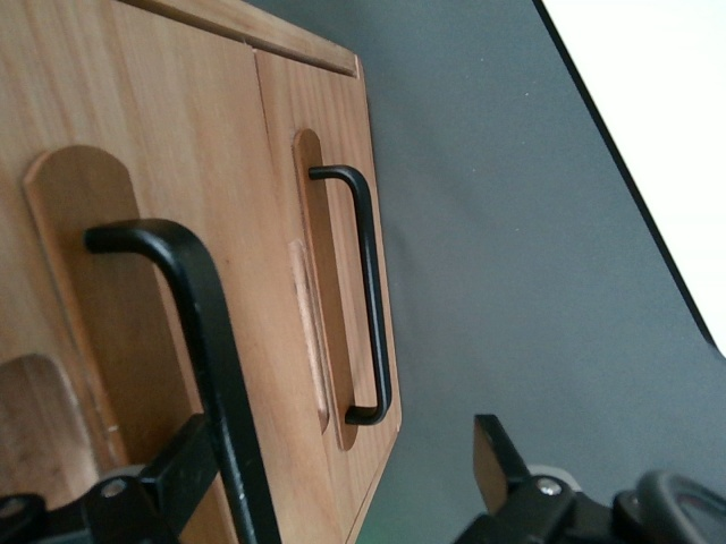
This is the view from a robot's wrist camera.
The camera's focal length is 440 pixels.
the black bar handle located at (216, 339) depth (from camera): 0.116 metres
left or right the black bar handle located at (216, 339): left
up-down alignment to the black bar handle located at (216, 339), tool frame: 0.040 metres up
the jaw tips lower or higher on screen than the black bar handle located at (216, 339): lower
